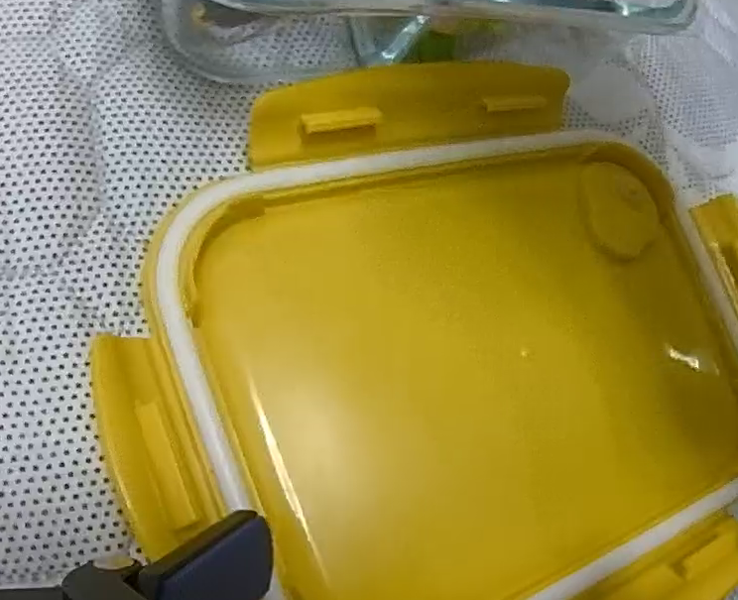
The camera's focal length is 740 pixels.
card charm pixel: Card charm not found
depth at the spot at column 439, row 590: 18 cm
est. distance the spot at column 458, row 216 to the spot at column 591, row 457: 8 cm
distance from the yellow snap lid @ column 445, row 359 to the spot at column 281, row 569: 7 cm
